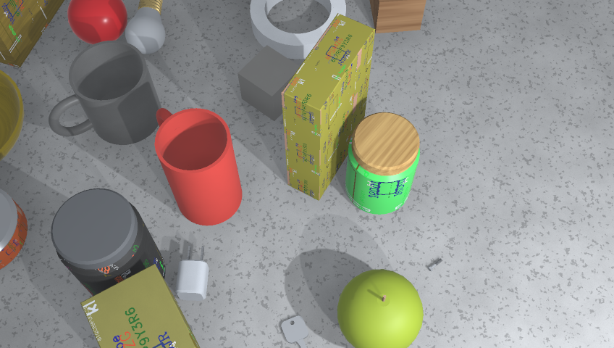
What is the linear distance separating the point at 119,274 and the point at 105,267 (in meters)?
0.016

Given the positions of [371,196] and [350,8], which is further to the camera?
[350,8]

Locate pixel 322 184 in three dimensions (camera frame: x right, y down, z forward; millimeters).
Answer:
(15, 10, 665)

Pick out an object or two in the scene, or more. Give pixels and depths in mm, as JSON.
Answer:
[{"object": "mug", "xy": [197, 150], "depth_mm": 665}, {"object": "plug", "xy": [192, 278], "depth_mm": 619}]

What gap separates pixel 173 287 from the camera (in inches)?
25.31

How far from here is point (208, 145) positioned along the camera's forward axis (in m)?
0.658

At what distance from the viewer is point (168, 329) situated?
20.74 inches

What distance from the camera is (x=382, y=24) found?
77.2cm

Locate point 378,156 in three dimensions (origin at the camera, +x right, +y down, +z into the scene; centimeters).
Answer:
(6.3, -1.5, 59.9)

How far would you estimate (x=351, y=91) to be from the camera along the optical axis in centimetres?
60.2

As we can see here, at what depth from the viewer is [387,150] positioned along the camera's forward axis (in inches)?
23.69

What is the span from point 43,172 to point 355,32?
0.359m

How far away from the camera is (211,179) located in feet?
1.948

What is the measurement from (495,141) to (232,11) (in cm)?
33.8

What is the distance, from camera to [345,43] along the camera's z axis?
57.1 cm

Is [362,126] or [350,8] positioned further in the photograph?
[350,8]

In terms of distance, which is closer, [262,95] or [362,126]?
[362,126]

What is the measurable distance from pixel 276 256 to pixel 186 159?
0.130 m
